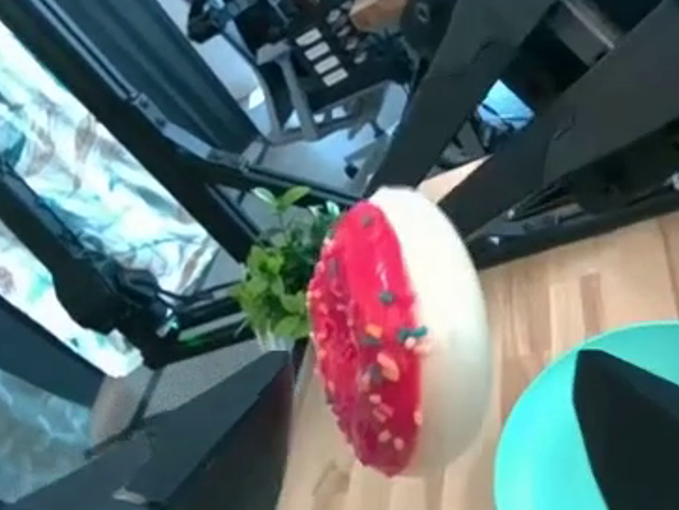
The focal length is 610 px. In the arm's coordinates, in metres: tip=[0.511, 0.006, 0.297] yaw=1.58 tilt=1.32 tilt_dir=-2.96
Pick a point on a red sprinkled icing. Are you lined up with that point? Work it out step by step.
Red sprinkled icing: at (377, 338)
Going straight down, the gripper lands at: (448, 383)
Offset right in the image ~ -0.001 m
Offset up in the image ~ -0.006 m (as if seen from straight overhead; perspective puts the point's pixel above the landing spot)
Image right, in the arm's axes = (cos(yaw), sin(yaw)) = (cos(1.58), sin(1.58)) = (-0.009, 1.000)
Image up, in the arm's axes = (-sin(yaw), cos(yaw)) = (-1.000, -0.009)
Move = offset right * image right + offset up * image up = -0.001 * (-0.009, 1.000) + (-0.006) * (-1.000, -0.009) = (0.006, -0.001) m
New position = tip + move = (0.511, 0.006) + (0.006, -0.001) = (0.517, 0.005) m
Distance to move = sqrt(0.006**2 + (-0.001)**2) = 0.006 m
Lined up (within 0.02 m)? 0.006 < 0.02, so yes
